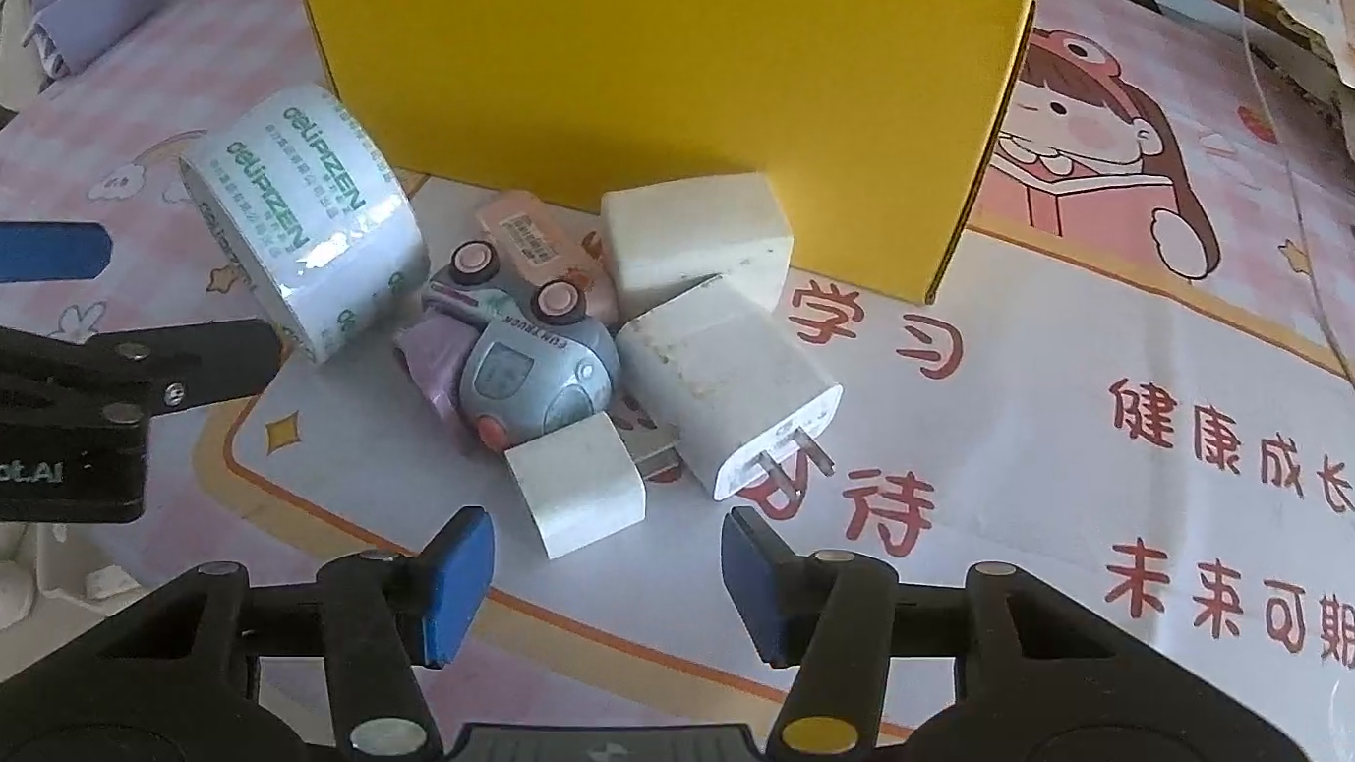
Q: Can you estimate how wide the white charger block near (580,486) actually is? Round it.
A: Approx. 1 inch
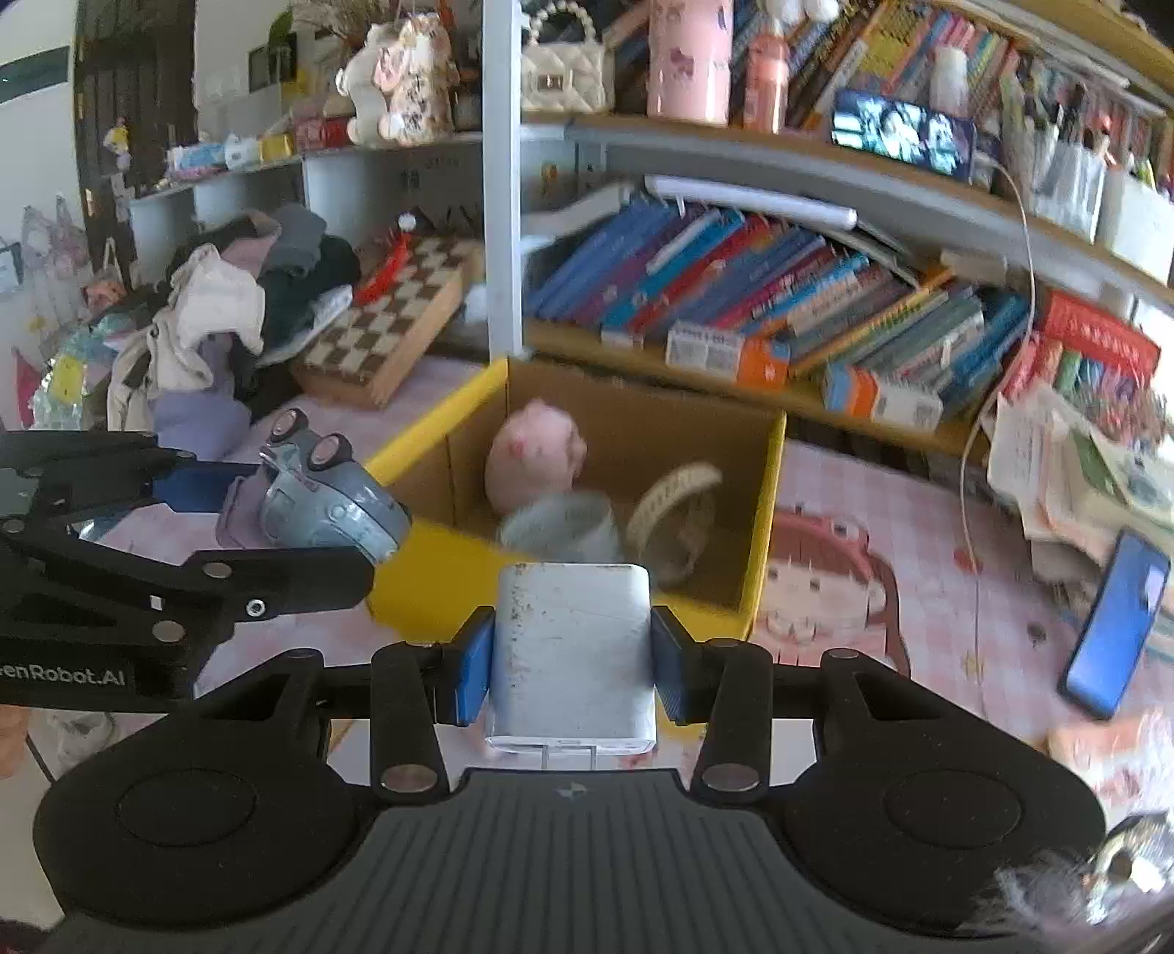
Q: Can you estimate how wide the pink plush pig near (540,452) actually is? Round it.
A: Approx. 3 inches
